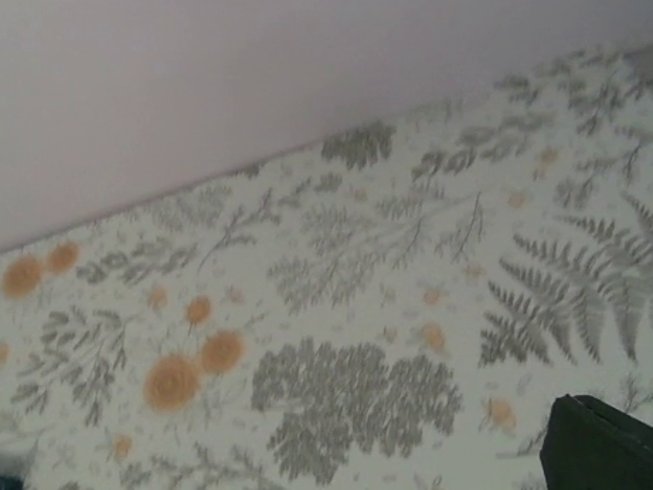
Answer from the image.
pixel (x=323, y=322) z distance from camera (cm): 41.2
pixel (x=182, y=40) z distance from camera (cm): 37.1
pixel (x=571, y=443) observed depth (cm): 9.6
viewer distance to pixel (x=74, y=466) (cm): 40.2
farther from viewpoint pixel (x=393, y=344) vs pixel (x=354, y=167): pixel (x=354, y=167)
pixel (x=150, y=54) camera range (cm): 37.5
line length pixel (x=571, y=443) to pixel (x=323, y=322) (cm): 32.0
